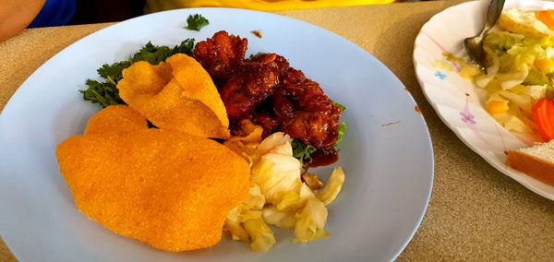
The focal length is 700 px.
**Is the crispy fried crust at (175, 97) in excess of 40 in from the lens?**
No

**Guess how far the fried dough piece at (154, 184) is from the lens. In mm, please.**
385 mm

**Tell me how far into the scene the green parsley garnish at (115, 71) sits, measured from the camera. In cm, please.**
49.7 cm

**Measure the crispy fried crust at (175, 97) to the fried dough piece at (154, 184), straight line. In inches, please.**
3.1 in

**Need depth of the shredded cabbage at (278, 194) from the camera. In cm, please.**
42.8 cm

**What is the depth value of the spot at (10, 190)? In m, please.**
0.399 m

